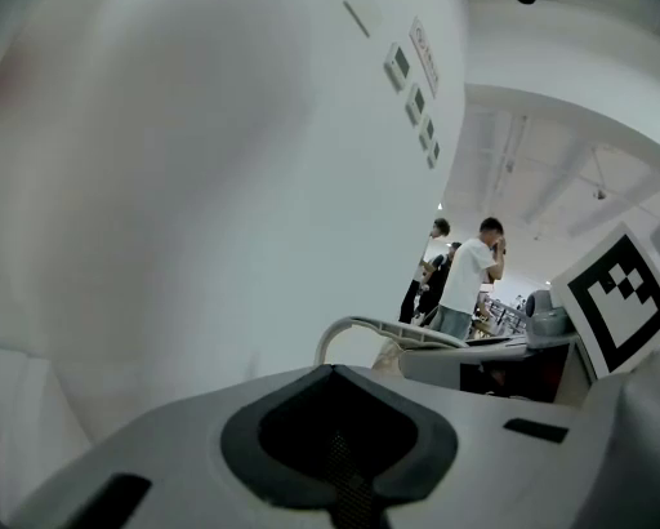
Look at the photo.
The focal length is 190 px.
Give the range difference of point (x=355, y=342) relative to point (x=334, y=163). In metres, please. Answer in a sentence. Relative to the camera, point (x=355, y=342) is deeper than point (x=334, y=163) by 0.399 metres.
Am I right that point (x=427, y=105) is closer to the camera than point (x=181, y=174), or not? no
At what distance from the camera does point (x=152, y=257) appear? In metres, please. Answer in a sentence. By my estimate, point (x=152, y=257) is 0.159 metres from the camera.
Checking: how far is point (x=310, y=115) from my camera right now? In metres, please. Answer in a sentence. Point (x=310, y=115) has a depth from the camera of 0.238 metres.
